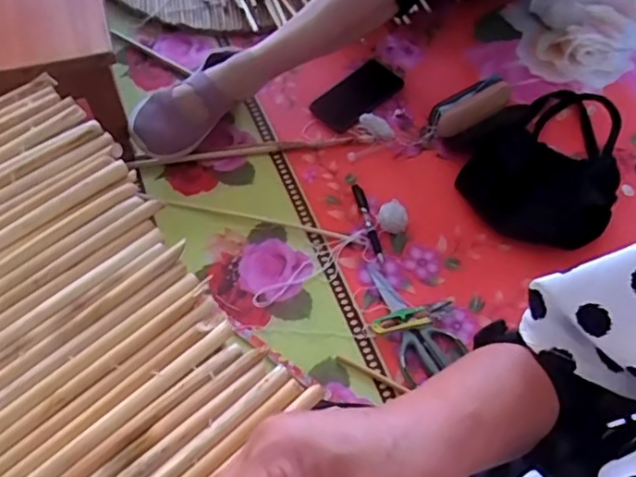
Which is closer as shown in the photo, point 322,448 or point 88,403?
point 322,448

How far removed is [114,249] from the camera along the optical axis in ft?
1.149

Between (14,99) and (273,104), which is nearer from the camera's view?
(14,99)

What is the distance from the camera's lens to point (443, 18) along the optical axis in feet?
3.443

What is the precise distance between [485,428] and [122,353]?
19.4cm

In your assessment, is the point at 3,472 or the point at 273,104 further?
the point at 273,104

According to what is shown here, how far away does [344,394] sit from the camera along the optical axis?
0.747m

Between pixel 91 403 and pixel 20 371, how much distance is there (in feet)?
0.139

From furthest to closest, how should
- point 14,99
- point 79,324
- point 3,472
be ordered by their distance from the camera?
1. point 14,99
2. point 79,324
3. point 3,472

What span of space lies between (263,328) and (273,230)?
152 millimetres

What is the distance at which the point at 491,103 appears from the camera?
0.954 metres

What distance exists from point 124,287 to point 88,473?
10.3 cm

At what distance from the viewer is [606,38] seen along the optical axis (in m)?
1.075

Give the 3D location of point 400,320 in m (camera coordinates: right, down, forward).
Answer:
(0.112, 0.111, 0.791)

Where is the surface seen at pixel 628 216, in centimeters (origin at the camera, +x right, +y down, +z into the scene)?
(48.9, -3.4, 93.9)

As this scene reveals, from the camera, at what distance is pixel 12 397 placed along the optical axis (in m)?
0.302

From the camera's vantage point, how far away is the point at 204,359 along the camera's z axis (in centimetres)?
32.9

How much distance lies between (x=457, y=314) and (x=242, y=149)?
1.340ft

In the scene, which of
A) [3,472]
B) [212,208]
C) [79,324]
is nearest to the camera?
[3,472]

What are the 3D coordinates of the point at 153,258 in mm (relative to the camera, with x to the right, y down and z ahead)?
(-99, 12, 351)

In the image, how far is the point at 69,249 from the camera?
344 millimetres

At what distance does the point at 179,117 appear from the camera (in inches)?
33.44

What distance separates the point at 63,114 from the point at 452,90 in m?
0.796
